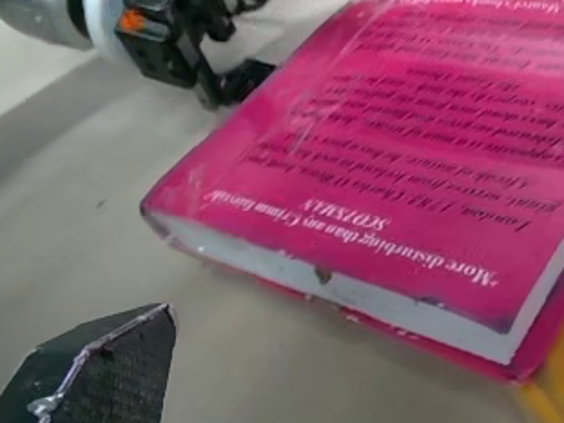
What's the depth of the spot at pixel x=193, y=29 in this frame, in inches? In this image, the depth of the spot at pixel x=193, y=29 is roughly 12.5 inches.
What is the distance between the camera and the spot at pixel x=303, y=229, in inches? The camera is separated from the spot at pixel x=303, y=229 by 7.8 inches.
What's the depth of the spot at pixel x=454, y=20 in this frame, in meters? The spot at pixel x=454, y=20 appears at a camera distance of 0.253 meters.
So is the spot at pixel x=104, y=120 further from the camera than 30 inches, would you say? no
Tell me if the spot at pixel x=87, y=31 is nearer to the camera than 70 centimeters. yes
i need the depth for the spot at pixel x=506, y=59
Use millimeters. In this image, the depth of the spot at pixel x=506, y=59 is roughly 223 millimeters.
